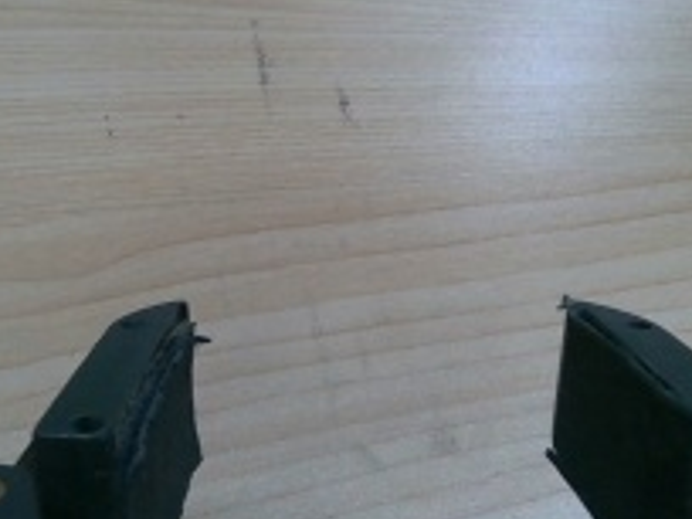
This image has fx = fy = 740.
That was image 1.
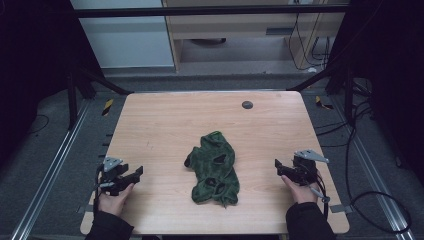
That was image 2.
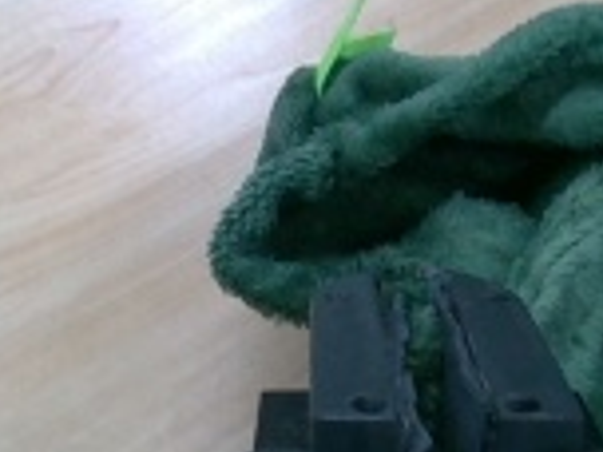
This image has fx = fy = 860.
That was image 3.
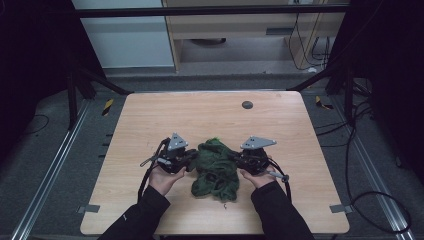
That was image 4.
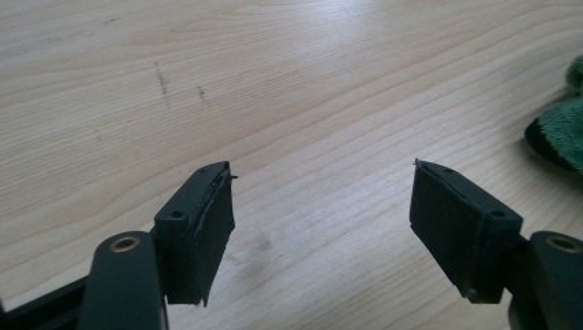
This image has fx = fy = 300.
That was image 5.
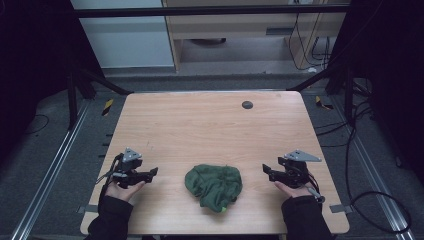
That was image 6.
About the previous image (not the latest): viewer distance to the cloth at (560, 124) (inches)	5.9
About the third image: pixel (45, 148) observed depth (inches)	10.7
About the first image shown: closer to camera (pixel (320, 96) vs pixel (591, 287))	pixel (591, 287)
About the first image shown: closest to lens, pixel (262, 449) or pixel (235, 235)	pixel (262, 449)
